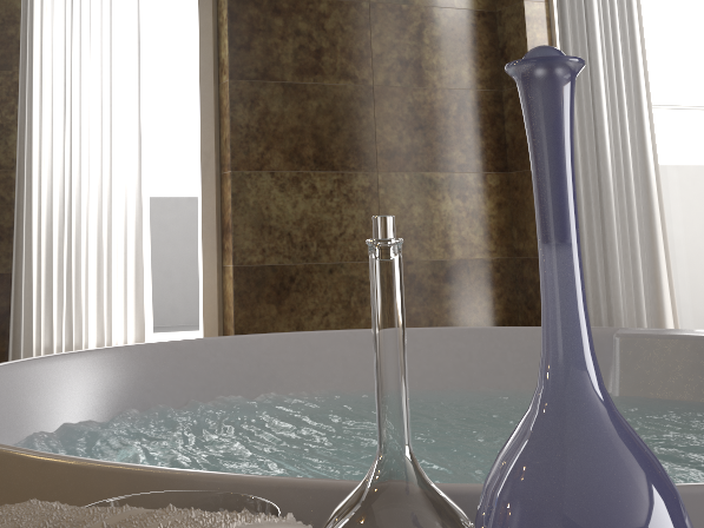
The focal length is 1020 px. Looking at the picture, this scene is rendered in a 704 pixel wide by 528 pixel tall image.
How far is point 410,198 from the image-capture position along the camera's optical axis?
4.26 meters

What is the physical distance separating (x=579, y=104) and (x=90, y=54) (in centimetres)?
186

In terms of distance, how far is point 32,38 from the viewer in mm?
3512

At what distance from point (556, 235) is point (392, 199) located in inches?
139

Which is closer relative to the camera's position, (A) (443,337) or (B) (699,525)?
(B) (699,525)

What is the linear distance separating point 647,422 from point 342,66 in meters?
2.42

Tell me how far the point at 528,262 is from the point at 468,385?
193 cm

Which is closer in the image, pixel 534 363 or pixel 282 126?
pixel 534 363

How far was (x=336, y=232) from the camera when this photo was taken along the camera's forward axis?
13.5 ft

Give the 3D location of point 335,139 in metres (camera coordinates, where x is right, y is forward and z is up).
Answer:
(-0.06, 4.11, 0.50)

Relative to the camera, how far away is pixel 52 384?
2.03 metres

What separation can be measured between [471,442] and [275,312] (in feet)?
7.39

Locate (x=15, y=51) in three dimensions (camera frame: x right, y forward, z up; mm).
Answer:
(-1212, 3530, 751)

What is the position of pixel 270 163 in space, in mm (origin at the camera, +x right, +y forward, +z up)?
(-315, 3981, 388)

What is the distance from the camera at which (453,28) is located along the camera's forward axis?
437 cm

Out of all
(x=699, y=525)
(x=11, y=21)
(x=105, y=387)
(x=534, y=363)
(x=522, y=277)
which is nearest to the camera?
(x=699, y=525)

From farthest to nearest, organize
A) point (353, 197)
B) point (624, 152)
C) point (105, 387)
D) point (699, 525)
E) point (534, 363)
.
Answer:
1. point (353, 197)
2. point (624, 152)
3. point (534, 363)
4. point (105, 387)
5. point (699, 525)

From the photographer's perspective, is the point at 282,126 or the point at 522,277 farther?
the point at 522,277

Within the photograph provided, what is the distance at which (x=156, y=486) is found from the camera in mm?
970

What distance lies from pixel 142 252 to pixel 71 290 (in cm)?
28

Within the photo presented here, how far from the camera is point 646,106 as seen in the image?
369 cm

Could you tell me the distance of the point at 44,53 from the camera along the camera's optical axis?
357 cm

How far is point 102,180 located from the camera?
143 inches
